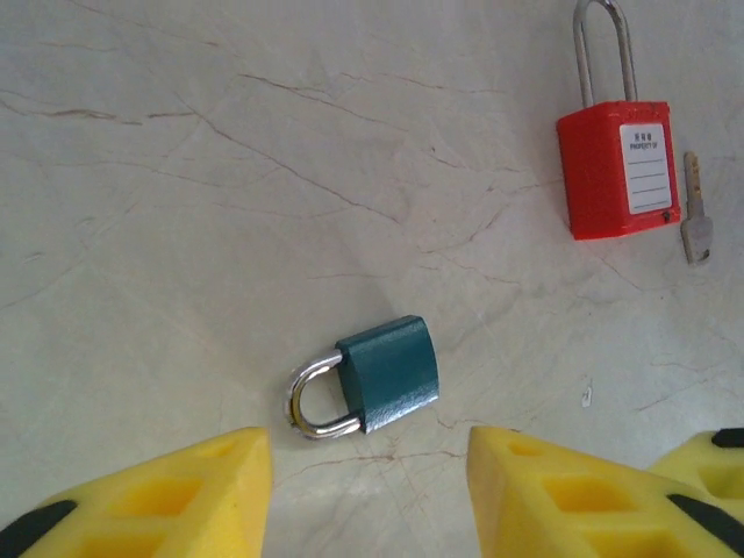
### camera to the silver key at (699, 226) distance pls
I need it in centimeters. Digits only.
21.1

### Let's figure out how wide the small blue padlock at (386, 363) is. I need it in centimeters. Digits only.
2.4

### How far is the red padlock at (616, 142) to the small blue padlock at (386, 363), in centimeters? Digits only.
10.8

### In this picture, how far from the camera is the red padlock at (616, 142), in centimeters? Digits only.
15.0

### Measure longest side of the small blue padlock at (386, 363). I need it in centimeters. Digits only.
4.1

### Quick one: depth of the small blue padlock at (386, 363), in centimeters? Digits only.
11.6

